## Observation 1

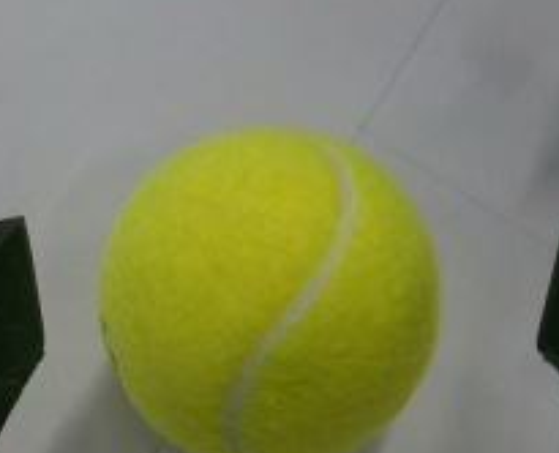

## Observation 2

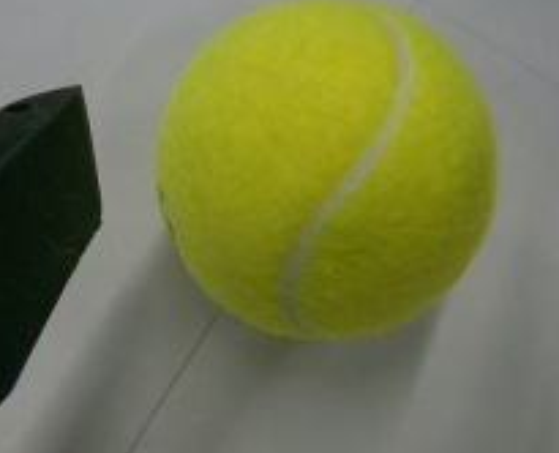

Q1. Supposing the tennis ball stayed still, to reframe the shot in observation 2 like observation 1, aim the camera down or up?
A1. up

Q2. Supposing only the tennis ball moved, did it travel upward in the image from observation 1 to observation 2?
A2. yes

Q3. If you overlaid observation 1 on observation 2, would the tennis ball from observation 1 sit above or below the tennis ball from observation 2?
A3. below

